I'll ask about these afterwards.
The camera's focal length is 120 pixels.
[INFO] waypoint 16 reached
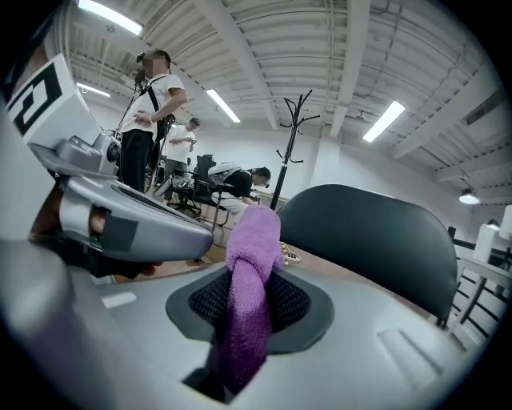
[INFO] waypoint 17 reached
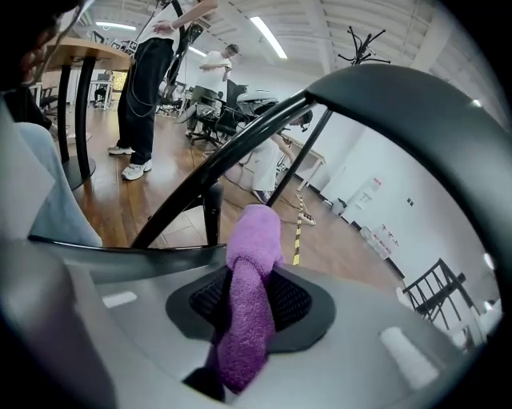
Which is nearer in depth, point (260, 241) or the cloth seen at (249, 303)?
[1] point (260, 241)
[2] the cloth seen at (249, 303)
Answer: 2
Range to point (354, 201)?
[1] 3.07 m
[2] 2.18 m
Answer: 2
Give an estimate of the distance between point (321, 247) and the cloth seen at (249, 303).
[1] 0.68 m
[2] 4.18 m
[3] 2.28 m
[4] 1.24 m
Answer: 4
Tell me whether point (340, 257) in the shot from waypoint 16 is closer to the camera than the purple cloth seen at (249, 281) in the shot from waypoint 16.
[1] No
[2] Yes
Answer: 1
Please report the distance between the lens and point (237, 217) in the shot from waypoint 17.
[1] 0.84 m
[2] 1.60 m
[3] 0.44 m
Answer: 1
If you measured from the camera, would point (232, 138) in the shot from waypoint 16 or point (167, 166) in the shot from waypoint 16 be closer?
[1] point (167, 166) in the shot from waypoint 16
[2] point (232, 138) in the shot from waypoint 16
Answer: 1
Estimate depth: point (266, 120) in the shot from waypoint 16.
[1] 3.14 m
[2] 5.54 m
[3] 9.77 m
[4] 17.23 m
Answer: 1
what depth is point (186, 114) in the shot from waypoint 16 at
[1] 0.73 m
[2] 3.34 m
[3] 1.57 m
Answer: 2
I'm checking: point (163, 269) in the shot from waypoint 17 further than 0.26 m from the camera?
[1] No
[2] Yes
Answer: 1
